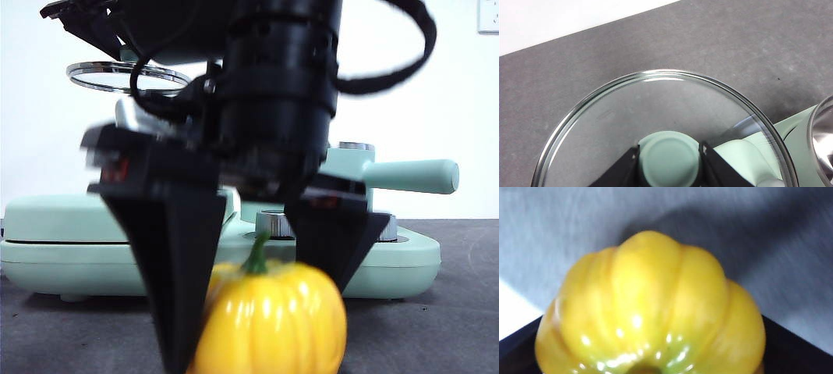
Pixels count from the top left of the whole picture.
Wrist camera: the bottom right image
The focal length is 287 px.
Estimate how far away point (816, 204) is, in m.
0.118
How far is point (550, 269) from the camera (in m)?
0.145
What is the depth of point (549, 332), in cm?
9.2
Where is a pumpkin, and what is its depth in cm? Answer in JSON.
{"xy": [651, 315], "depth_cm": 8.1}
